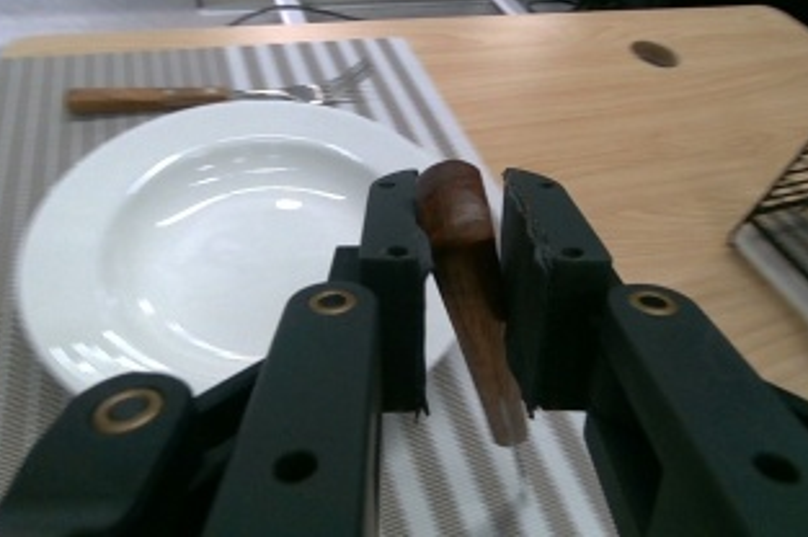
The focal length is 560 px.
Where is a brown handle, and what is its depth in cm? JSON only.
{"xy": [468, 259], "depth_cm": 9.7}
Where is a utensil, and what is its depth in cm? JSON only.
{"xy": [89, 101], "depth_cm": 35.6}
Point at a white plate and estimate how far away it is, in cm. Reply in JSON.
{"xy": [194, 220], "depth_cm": 30.6}
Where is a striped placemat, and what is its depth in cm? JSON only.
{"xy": [460, 486], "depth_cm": 24.1}
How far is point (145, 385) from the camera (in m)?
0.06
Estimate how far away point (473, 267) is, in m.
0.10
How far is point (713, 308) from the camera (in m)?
0.33
